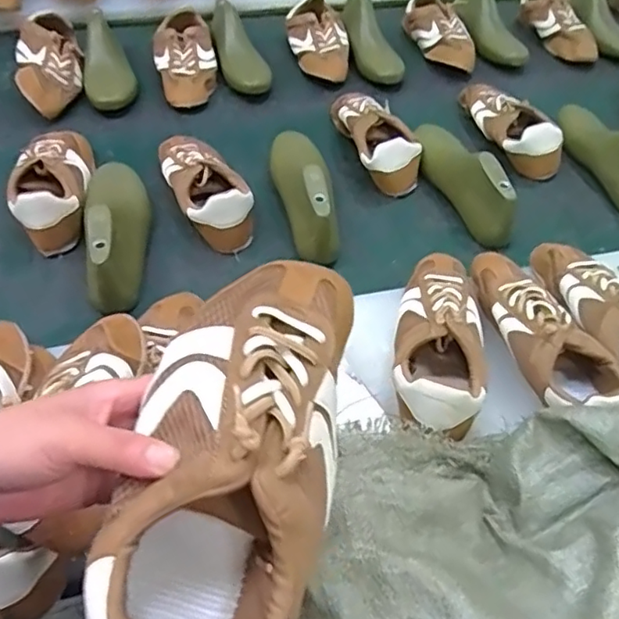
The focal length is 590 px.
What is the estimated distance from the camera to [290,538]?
269 millimetres

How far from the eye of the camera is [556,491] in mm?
476

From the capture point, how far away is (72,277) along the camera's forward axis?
2.529 feet

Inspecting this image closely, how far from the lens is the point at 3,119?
0.986m

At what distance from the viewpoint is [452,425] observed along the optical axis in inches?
21.30

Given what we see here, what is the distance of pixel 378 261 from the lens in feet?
2.654

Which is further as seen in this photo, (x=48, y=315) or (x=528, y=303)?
(x=48, y=315)

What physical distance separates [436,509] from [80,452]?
27.9cm

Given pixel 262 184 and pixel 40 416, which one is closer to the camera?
pixel 40 416

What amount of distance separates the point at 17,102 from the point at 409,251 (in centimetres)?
72.2

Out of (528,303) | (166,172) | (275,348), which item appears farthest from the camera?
(166,172)

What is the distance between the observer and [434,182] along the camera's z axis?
2.946 feet

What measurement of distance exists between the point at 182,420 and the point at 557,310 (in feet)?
1.509

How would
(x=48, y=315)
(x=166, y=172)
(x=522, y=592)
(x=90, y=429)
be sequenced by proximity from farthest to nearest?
1. (x=166, y=172)
2. (x=48, y=315)
3. (x=522, y=592)
4. (x=90, y=429)

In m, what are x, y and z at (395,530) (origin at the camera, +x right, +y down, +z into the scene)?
(0.062, 0.160, 0.425)

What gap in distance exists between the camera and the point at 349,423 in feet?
1.589

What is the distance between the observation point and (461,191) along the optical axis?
0.840 m

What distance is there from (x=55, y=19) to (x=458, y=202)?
2.665 ft

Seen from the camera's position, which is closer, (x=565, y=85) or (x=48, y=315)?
(x=48, y=315)

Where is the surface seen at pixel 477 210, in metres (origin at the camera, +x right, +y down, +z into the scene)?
(0.233, -0.137, 0.813)

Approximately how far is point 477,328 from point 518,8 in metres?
1.073

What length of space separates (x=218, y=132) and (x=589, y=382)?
720 millimetres

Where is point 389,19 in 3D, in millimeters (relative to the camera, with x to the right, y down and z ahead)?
(181, -655, 1325)
